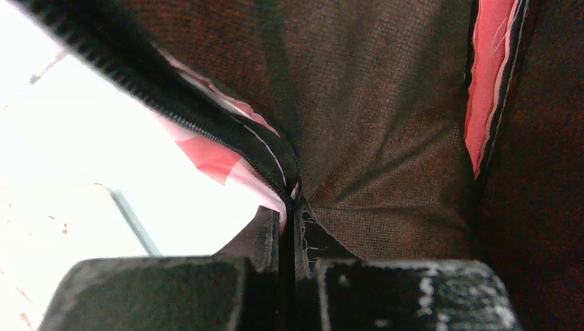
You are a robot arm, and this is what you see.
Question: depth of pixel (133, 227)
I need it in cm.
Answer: Close to 39.9 cm.

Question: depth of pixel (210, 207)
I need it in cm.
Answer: Close to 38.1 cm.

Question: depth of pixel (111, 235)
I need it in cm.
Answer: Close to 40.3 cm.

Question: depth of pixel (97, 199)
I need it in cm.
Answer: Close to 41.6 cm.

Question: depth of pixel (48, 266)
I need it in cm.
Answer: Close to 41.4 cm.

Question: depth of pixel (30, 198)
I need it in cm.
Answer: Close to 43.8 cm.

